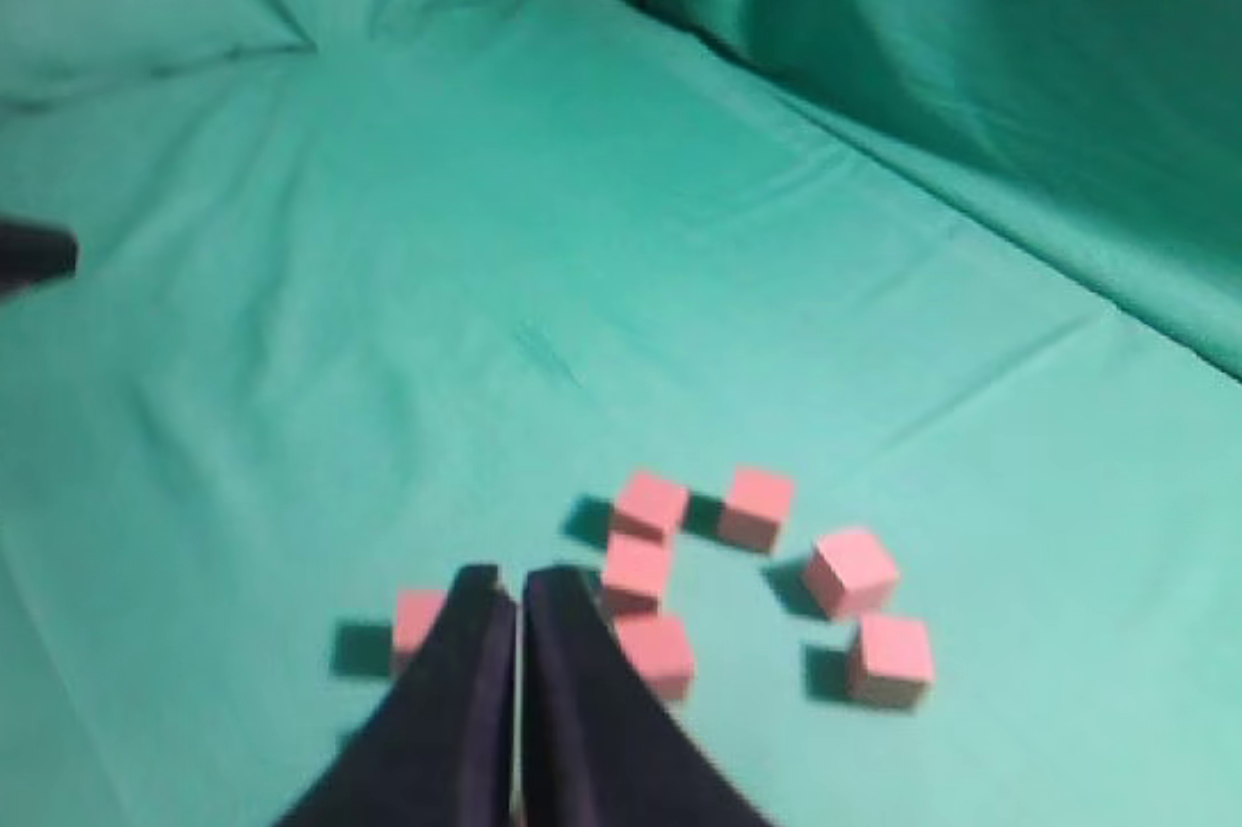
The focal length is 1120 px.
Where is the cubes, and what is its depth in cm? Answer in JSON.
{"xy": [848, 569], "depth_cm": 53.8}
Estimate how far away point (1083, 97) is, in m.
0.772
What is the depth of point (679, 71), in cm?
98.0
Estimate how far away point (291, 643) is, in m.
0.519
